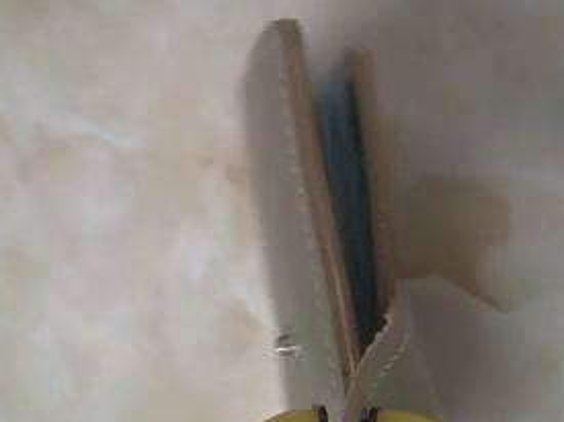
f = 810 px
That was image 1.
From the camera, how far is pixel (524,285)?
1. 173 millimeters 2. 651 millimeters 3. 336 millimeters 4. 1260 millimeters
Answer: 1
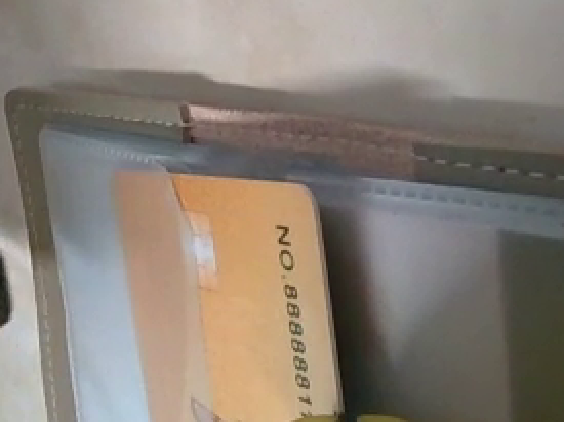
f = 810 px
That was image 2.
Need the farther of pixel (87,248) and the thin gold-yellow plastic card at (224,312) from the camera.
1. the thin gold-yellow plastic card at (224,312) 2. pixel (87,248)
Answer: 2
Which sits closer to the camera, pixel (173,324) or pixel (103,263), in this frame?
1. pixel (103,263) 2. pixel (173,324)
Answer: 2
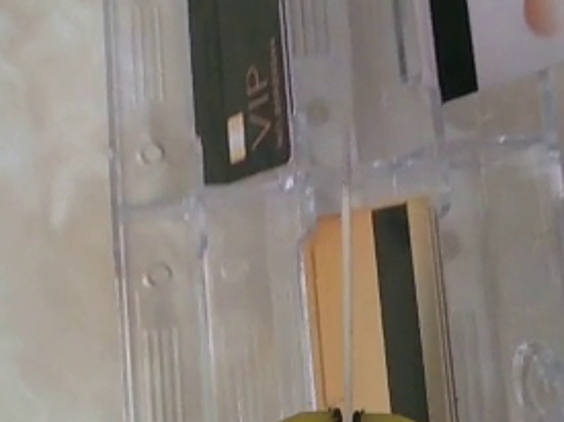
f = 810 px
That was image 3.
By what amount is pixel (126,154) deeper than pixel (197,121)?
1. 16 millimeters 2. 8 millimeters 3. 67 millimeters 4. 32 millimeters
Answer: 4
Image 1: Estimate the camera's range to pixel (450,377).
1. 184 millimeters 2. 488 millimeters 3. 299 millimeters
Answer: 1
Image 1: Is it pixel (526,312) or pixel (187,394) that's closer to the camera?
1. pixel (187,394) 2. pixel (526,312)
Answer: 2
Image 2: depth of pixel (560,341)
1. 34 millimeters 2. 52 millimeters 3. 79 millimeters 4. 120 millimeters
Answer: 3
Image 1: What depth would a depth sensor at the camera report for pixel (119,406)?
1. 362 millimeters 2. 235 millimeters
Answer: 2
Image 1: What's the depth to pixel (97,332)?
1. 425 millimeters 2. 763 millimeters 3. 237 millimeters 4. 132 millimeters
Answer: 3
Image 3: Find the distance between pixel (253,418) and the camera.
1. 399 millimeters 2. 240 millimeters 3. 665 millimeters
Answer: 2
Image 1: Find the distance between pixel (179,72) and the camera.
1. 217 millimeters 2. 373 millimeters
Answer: 1
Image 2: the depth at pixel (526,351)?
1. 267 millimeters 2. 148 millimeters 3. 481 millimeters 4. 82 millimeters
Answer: 4
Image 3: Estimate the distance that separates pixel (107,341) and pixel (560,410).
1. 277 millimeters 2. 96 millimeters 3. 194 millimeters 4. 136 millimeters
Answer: 4
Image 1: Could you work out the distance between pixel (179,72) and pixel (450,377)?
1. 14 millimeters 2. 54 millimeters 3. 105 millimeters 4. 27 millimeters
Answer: 3
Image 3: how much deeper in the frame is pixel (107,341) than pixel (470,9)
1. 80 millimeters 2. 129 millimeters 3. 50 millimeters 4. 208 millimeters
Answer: 1
